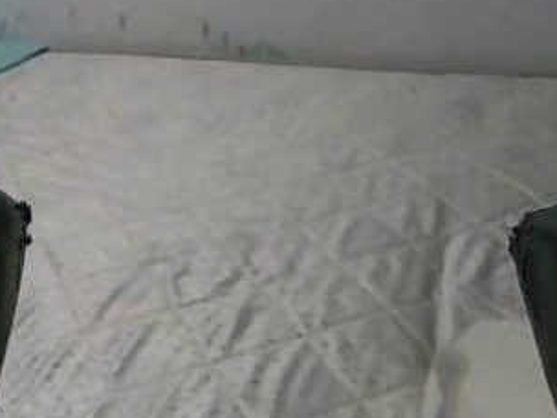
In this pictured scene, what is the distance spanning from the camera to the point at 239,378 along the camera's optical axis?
0.698 metres

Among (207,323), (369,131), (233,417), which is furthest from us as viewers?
(369,131)

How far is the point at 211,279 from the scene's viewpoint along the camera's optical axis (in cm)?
83.4

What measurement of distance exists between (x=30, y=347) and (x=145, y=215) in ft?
0.888

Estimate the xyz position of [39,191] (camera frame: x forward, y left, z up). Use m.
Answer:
(1.030, 0.339, 0.025)

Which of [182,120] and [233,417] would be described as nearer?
[233,417]

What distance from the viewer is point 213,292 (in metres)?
0.811

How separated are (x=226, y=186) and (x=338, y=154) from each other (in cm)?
17.5

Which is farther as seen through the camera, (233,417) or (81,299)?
(81,299)

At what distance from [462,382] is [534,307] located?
45.2 cm

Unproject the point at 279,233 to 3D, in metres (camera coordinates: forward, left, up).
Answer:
(0.910, 0.001, -0.029)

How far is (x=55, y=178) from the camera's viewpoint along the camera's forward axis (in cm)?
106.2

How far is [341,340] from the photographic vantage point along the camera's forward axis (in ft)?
2.436

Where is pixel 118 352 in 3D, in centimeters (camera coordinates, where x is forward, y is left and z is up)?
(73.0, 15.9, -14.2)

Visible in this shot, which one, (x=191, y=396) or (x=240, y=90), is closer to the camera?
(x=191, y=396)

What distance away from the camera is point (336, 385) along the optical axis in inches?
27.09

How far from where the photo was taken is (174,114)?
1247 mm

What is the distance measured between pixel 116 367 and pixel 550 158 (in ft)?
2.154

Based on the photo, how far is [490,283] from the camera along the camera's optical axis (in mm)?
815

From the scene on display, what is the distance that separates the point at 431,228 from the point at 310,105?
0.416 meters

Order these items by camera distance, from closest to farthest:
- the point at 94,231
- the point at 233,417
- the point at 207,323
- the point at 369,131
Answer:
1. the point at 233,417
2. the point at 207,323
3. the point at 94,231
4. the point at 369,131

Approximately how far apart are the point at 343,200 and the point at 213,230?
6.90 inches

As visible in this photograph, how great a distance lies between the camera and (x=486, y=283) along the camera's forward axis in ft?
2.676
